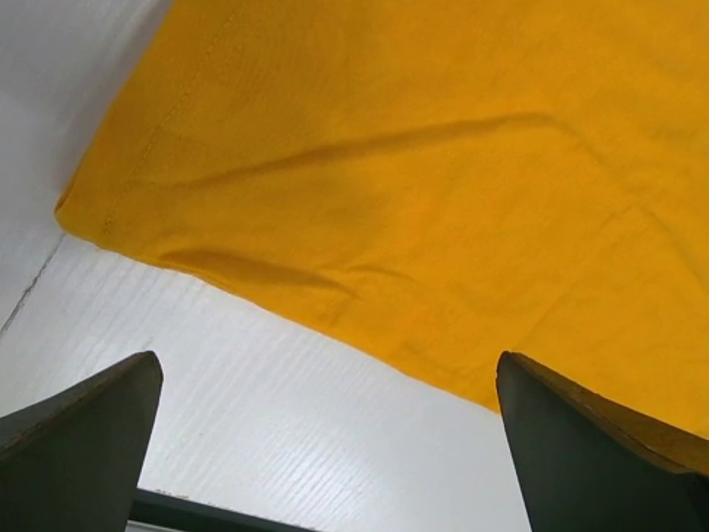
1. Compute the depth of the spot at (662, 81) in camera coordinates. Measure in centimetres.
around 22.2 cm
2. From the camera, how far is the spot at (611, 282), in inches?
around 10.7 in
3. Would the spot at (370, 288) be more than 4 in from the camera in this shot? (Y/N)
Y
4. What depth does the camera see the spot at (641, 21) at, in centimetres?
around 20.4 cm
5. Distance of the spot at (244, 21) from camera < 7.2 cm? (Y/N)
N
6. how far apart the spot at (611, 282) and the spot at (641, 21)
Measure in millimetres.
around 115 mm
